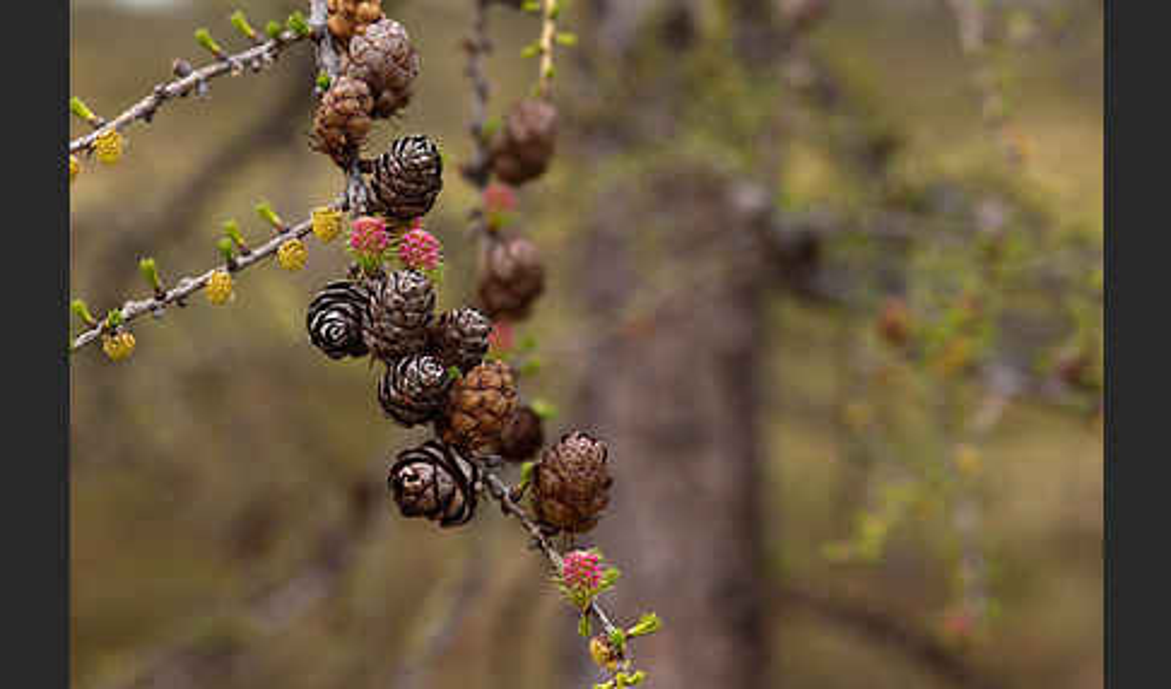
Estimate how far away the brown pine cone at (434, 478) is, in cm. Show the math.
Opposite edges: (387, 486), (481, 486)
True span: about 2.1 cm
Span in pixels = 481 - 387 = 94 px
Focal length: about 2770 px
Distance = focal length * true span / span in pixels = 2770 * 2.1 / 94 = 61.9 cm
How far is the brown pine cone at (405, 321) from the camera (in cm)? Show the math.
Opposite edges: (394, 269), (394, 360)
True span: about 2.0 cm
Span in pixels = 360 - 269 = 91 px
Distance = focal length * true span / span in pixels = 2770 * 2.0 / 91 = 60.9 cm
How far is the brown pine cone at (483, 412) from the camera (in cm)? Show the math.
Opposite edges: (500, 361), (461, 448)
True span: about 2.1 cm
Span in pixels = sqrt((500 - 461)^2 + (448 - 361)^2) = 95 px
Distance = focal length * true span / span in pixels = 2770 * 2.1 / 95 = 61.2 cm
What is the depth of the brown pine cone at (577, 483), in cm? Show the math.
Opposite edges: (573, 430), (573, 534)
True span: about 2.3 cm
Span in pixels = 534 - 430 = 104 px
Distance = focal length * true span / span in pixels = 2770 * 2.3 / 104 = 61.3 cm
